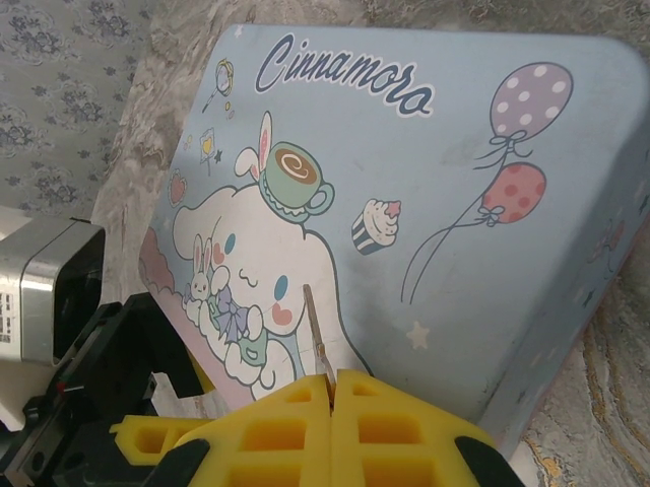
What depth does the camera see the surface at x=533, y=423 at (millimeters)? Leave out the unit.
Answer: 137
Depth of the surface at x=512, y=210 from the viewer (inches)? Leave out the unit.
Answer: 3.2
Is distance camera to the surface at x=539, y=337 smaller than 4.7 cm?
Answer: no
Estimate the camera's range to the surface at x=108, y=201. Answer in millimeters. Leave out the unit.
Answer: 466
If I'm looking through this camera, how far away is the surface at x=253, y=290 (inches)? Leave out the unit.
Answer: 5.2
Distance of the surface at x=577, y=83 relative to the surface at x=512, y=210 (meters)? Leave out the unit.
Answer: 0.028
